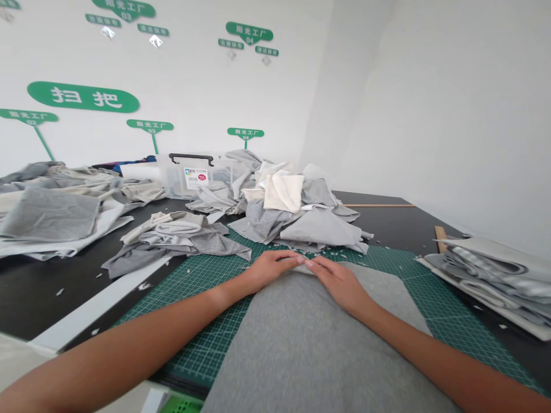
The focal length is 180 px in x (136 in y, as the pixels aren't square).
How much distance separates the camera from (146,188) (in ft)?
2.686

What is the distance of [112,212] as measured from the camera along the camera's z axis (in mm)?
581

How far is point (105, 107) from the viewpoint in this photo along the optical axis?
4.032 ft

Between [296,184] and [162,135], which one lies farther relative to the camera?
[162,135]

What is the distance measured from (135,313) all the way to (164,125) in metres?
1.716

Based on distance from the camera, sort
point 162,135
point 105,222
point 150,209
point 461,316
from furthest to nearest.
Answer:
point 162,135 → point 150,209 → point 105,222 → point 461,316

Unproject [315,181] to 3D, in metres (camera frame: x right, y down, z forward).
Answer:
(0.144, -0.122, 0.644)

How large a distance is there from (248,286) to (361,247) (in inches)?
14.71

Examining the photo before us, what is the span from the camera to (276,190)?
0.571m

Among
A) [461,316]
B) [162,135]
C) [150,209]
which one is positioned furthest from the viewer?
[162,135]

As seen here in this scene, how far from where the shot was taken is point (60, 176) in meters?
0.795

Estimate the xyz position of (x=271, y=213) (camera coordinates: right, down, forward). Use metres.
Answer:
(-0.011, 0.025, 0.502)

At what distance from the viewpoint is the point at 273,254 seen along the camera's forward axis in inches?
15.56

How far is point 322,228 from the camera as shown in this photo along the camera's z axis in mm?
509

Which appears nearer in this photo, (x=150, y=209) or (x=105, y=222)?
(x=105, y=222)

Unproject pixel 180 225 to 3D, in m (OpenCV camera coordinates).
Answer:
(-0.254, 0.066, 0.457)

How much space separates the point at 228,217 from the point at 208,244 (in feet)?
0.898

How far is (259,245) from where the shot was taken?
51.9 cm

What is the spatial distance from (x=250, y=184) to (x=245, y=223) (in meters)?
0.223

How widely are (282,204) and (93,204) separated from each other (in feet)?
2.011

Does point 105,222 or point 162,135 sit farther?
point 162,135

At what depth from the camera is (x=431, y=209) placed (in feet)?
3.561

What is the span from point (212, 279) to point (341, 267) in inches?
10.83
